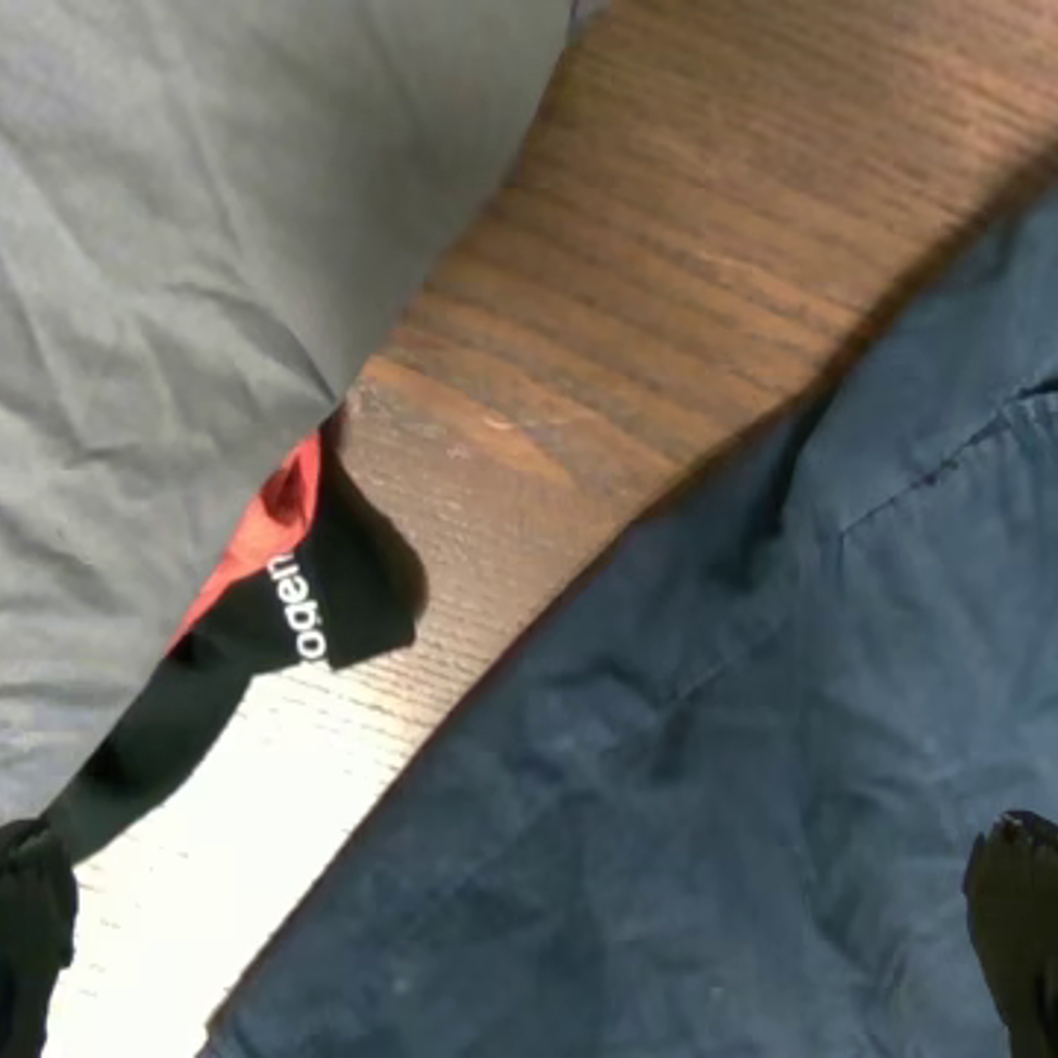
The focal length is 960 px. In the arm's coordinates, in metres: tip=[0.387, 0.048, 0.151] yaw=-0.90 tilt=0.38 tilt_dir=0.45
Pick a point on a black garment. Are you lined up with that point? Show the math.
Black garment: pixel (324, 612)
Where the gripper would land: (466, 606)
Offset right in the picture ≈ -0.034 m
Offset up in the picture ≈ 0.002 m
Picture right, in the arm's axes = (cos(yaw), sin(yaw)) = (cos(-0.90), sin(-0.90)) = (0.622, -0.783)
Picture up, in the arm's axes = (-sin(yaw), cos(yaw)) = (0.783, 0.622)
Move = offset right × picture right + offset up × picture up = -0.034 × (0.622, -0.783) + 0.002 × (0.783, 0.622) = (-0.020, 0.028) m
Goal = tip + move = (0.387, 0.048) + (-0.020, 0.028) = (0.367, 0.076) m
Length of the move = √((-0.020)² + 0.028²) = 0.034 m
Lined up (within 0.02 m)? 0.034 ≥ 0.02, so no
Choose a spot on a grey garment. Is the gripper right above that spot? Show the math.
Grey garment: pixel (10, 245)
Where the gripper would land: (466, 606)
Offset right in the picture ≈ -0.099 m
Offset up in the picture ≈ 0.084 m
Picture right, in the arm's axes = (cos(yaw), sin(yaw)) = (cos(-0.90), sin(-0.90)) = (0.622, -0.783)
Picture up, in the arm's axes = (-sin(yaw), cos(yaw)) = (0.783, 0.622)
Move = offset right × picture right + offset up × picture up = -0.099 × (0.622, -0.783) + 0.084 × (0.783, 0.622) = (0.004, 0.130) m
Goal = tip + move = (0.387, 0.048) + (0.004, 0.130) = (0.391, 0.178) m
Length of the move = √(0.004² + 0.130²) = 0.130 m
Lined up (within 0.02 m)? 0.130 ≥ 0.02, so no
